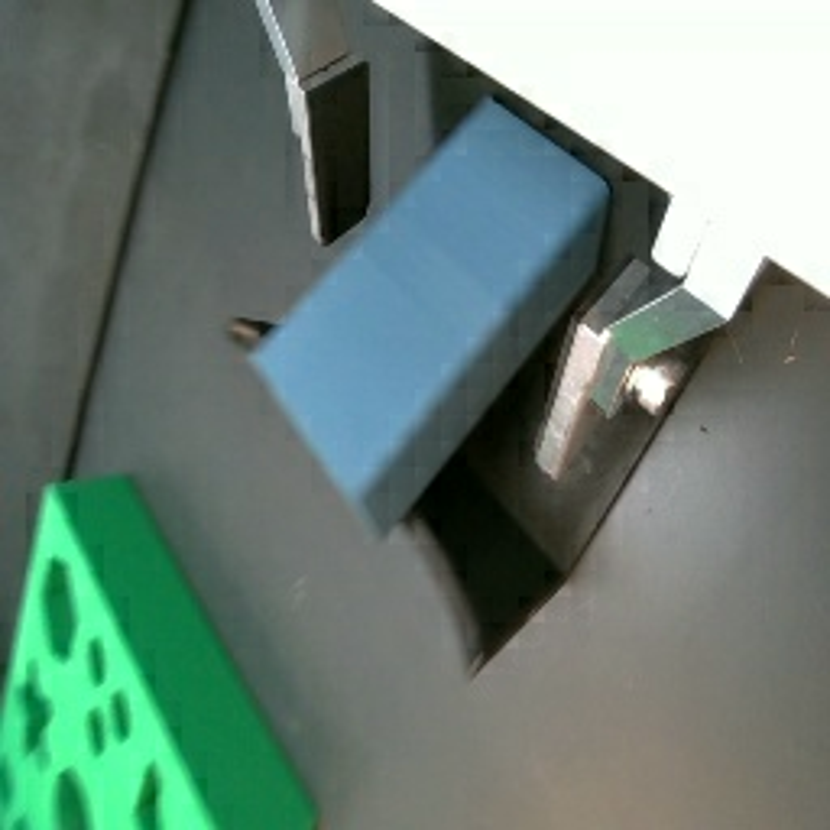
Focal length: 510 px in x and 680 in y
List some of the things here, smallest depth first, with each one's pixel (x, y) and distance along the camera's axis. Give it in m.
- blue rectangular block: [387, 364]; 0.139 m
- green block with holes: [121, 708]; 0.289 m

